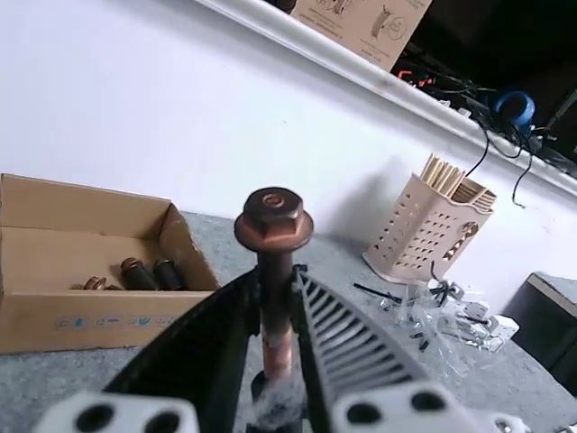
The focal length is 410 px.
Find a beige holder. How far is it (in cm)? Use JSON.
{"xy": [429, 227], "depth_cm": 60.0}
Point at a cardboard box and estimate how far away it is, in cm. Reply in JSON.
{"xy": [67, 234], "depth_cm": 38.2}
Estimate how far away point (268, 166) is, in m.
0.553
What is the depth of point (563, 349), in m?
0.916
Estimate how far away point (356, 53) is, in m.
0.516
